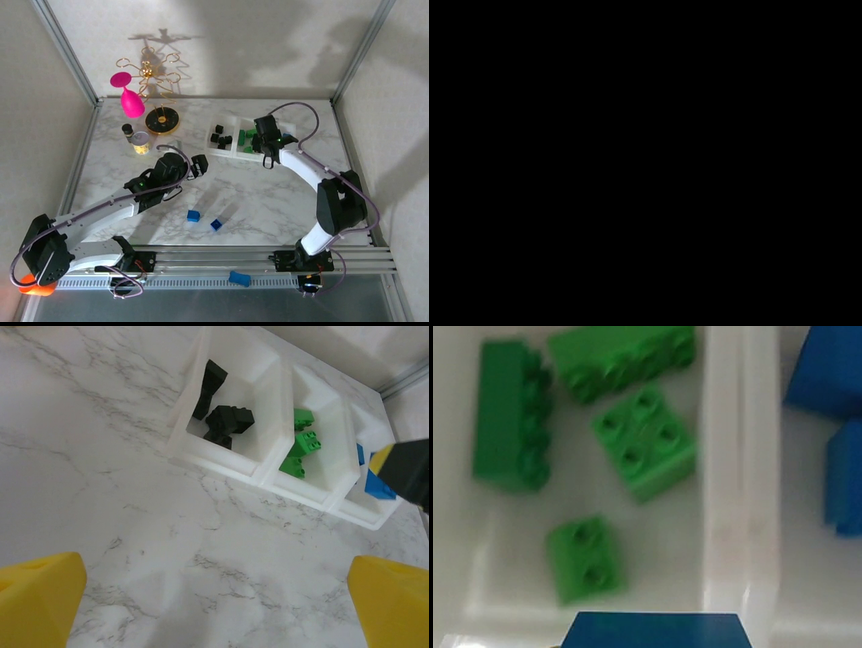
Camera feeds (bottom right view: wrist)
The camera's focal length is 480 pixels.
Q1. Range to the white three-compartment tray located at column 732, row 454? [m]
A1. Looks like 0.14 m.

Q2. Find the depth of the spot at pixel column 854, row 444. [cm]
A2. 18 cm from the camera.

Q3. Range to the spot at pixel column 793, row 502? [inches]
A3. Maybe 8 in.

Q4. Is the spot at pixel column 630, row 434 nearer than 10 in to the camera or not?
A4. Yep

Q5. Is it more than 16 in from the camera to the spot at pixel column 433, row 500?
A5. Nope

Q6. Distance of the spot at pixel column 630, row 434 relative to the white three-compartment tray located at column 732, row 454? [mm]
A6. Somewhere around 55 mm.

